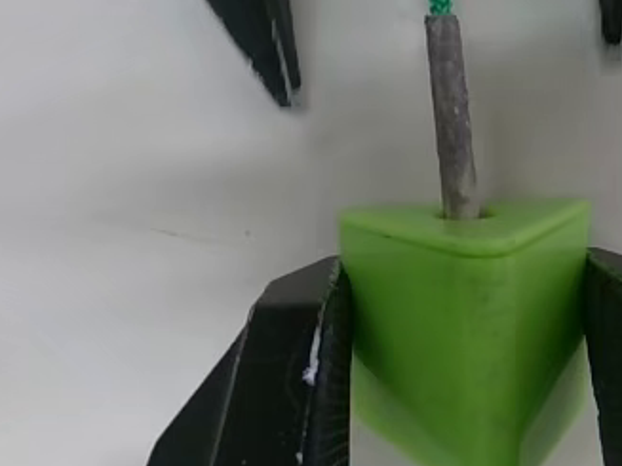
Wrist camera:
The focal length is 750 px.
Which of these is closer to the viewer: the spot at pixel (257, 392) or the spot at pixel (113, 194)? The spot at pixel (257, 392)
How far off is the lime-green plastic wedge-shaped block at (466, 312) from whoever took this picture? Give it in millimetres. 77 mm
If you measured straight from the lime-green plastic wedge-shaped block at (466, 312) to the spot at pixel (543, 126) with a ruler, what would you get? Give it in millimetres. 34 mm
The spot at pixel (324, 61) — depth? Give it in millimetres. 101 mm
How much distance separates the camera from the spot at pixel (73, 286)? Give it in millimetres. 106 mm
